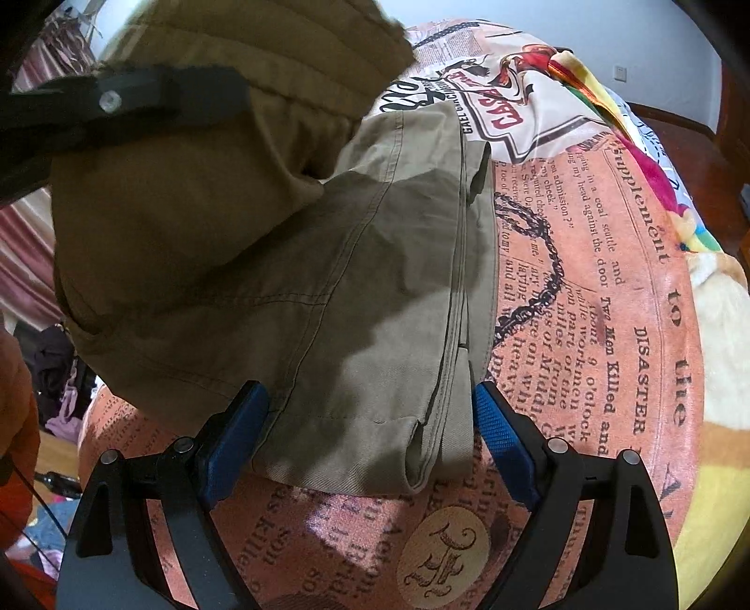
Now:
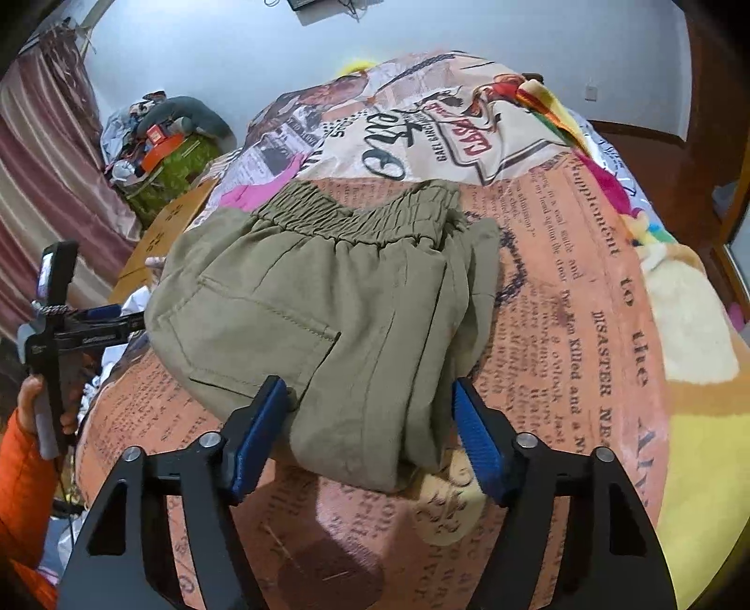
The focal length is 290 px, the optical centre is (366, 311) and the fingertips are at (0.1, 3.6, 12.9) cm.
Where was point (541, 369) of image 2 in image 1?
[571, 400]
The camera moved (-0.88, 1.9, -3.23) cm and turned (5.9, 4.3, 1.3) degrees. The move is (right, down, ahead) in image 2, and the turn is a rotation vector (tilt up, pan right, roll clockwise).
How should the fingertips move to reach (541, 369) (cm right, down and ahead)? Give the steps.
Same point in image 1: (571, 400)
Lens distortion: too large to triangulate
Depth by eye ≈ 14.7 cm
Right of the camera ≈ 10.4 cm
Down from the camera ≈ 3.5 cm
Offset = (right, down, depth) - fingertips = (10.4, 3.5, 14.7) - (0.1, 3.6, 12.9) = (10.3, -0.1, 1.8) cm
Would closing now pinch that exact spot? no
